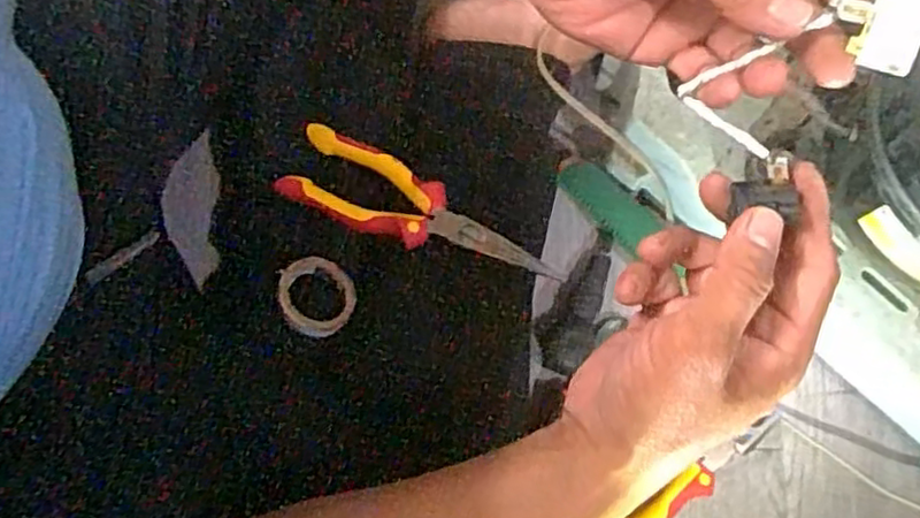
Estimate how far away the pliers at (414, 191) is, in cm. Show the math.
Edge pixels: (274, 183), (564, 278)
True span across the line of sight ≈ 20.1 cm
Span in pixels = √((564 - 274)² + (278 - 183)²) = 305 px
Focal length ≈ 750 px
Distance from the camera = focal length × true span / span in pixels = 750 × 20.1 / 305 = 49.4 cm
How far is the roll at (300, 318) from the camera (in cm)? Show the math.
Edge pixels: (316, 256), (316, 338)
True span across the line of sight ≈ 5.4 cm
Span in pixels = 338 - 256 = 82 px
Distance from the camera = focal length × true span / span in pixels = 750 × 5.4 / 82 = 49.4 cm
